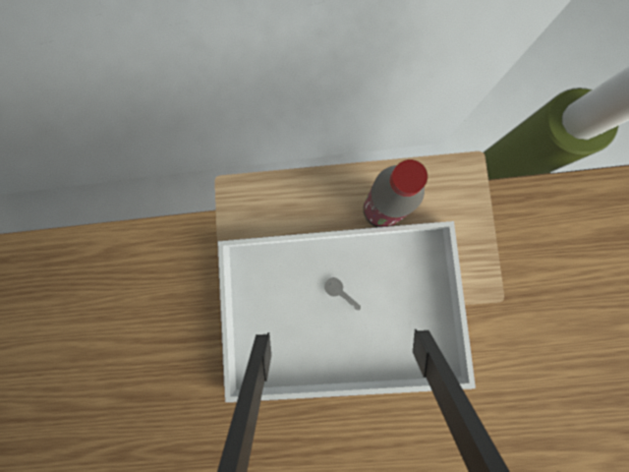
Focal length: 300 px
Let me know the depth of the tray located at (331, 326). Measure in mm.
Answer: 395 mm
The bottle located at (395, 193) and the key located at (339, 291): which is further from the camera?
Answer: the key
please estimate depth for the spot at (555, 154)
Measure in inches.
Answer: 15.8 in
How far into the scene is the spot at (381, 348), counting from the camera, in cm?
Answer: 38.8 cm
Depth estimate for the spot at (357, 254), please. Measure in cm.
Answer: 40.2 cm
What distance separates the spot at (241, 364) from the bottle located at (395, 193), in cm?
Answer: 29.5 cm
